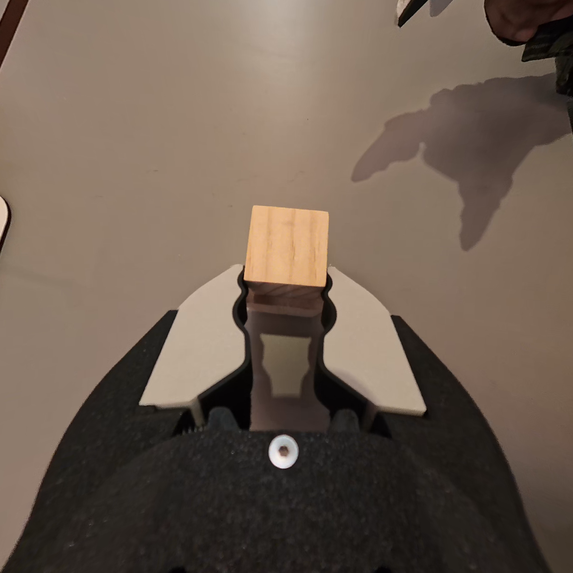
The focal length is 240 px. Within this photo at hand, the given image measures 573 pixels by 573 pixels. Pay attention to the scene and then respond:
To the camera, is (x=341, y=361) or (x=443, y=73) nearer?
(x=341, y=361)

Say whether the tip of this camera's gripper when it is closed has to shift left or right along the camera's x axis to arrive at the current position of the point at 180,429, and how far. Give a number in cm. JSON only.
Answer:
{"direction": "left", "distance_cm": 2.5}

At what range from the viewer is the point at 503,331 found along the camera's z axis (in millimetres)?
199

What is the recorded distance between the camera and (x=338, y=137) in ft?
0.771

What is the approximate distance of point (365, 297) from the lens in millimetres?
102

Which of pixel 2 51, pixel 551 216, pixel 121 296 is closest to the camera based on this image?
pixel 121 296

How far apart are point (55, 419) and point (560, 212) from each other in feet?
1.500

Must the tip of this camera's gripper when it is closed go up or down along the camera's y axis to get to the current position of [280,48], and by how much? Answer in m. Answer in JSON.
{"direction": "up", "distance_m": 0.244}

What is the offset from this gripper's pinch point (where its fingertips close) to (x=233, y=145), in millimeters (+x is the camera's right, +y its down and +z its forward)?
(-50, -125, 86)

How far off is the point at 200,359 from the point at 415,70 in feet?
1.149

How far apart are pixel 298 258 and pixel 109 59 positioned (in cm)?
31.7

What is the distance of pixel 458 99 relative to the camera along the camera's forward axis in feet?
0.814

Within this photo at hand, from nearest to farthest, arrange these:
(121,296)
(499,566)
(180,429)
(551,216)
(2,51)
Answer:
(499,566)
(180,429)
(121,296)
(551,216)
(2,51)

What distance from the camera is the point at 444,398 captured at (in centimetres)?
6.4

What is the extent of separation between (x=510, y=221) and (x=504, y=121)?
0.364 feet

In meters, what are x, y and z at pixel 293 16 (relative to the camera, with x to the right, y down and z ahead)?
(0.008, -0.299, 0.266)

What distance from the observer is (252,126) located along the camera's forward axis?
235 millimetres

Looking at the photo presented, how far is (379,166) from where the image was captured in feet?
0.752

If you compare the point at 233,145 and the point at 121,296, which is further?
the point at 233,145

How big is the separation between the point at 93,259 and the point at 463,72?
410 mm

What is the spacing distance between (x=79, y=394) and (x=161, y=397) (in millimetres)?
178

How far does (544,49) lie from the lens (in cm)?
20.2

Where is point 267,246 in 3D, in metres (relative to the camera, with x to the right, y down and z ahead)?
(-0.009, -0.019, 0.117)

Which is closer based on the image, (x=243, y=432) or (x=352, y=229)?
(x=243, y=432)

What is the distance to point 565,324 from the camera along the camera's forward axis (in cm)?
20.1

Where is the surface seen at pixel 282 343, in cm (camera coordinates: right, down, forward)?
(-0.3, 4.5, 19.2)

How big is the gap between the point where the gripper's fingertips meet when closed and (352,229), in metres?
0.102
